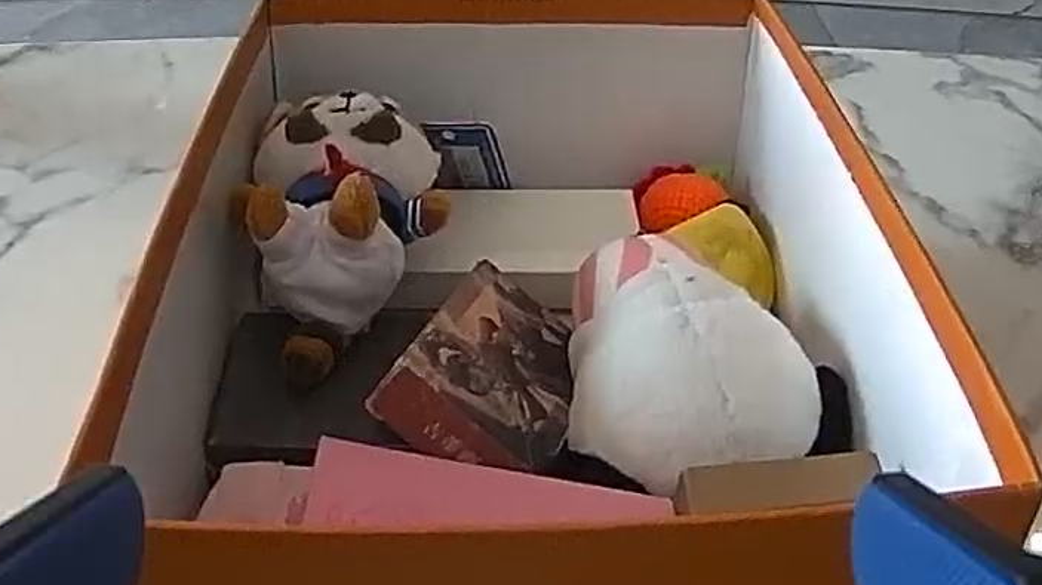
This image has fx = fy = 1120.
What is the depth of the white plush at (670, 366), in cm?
35.4
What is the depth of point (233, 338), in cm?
37.1
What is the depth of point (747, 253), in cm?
42.4
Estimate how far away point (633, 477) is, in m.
0.314
